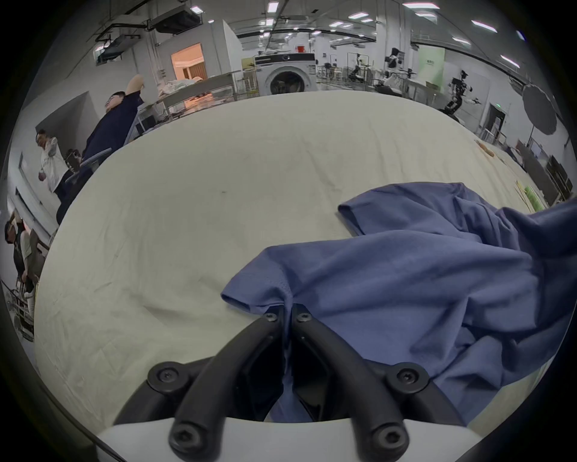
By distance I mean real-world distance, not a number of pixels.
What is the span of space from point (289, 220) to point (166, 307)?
0.135 meters

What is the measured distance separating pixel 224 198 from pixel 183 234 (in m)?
0.060

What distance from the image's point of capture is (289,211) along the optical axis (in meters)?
0.159

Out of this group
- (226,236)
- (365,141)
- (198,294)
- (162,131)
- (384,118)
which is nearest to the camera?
(198,294)

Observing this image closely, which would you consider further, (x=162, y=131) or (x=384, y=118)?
(x=162, y=131)

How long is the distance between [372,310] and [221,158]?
27.6cm

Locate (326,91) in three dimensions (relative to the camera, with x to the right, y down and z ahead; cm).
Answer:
(16.6, -61.4, 57.2)

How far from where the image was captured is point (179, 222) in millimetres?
164

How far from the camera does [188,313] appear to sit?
109 millimetres

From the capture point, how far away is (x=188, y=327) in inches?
4.09

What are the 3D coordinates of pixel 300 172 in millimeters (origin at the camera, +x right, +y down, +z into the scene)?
(13, -69, 194)

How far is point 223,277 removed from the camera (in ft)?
0.412

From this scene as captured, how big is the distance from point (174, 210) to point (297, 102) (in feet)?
1.583

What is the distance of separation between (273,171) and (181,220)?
0.122 m

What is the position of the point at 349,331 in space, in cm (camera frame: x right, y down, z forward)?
(5.3, 8.8, 12.7)

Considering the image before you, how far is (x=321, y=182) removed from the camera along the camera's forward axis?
180 mm

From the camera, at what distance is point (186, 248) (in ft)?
0.470

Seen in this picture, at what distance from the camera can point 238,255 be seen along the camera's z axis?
136 mm

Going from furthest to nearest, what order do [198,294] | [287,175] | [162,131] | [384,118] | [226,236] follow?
1. [162,131]
2. [384,118]
3. [287,175]
4. [226,236]
5. [198,294]

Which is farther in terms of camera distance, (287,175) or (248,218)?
(287,175)

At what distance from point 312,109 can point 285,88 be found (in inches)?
62.36

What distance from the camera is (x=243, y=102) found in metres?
0.523
